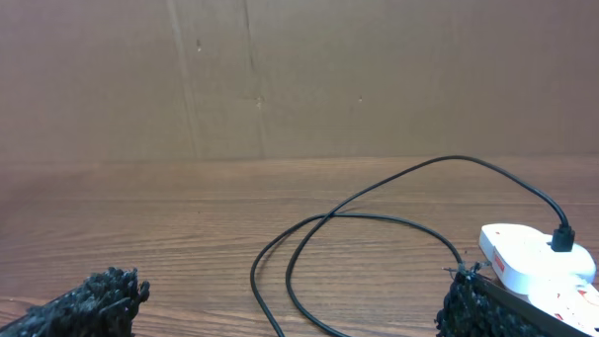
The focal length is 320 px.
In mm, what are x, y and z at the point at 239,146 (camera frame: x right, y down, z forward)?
(-123, -45, 660)

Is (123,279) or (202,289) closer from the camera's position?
(123,279)

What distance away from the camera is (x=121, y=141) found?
693 mm

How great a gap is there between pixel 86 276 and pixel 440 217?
1.485 ft

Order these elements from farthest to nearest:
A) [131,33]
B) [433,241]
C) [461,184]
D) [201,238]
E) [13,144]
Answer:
[13,144], [131,33], [461,184], [201,238], [433,241]

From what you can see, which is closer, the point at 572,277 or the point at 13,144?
the point at 572,277

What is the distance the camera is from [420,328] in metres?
0.285

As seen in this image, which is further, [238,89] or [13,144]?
[13,144]

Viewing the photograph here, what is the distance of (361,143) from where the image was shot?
0.621m

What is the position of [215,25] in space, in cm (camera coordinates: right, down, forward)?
(-15.0, -25.7, 57.1)

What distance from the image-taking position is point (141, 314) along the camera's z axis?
1.056 feet

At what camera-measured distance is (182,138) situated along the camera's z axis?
0.670 meters

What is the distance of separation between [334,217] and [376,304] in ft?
0.512

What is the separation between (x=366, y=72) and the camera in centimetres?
56.8

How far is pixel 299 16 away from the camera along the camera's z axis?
1.792ft

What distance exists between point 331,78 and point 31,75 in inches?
24.71

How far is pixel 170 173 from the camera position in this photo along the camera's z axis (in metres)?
0.633

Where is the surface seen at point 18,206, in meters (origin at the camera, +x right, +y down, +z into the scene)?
(-0.499, 0.066, 0.557)

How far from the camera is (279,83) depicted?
0.597 m

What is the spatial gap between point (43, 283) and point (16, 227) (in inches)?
7.33

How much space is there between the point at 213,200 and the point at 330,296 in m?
0.273

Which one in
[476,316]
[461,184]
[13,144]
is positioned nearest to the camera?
[476,316]

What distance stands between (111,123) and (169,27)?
251 millimetres
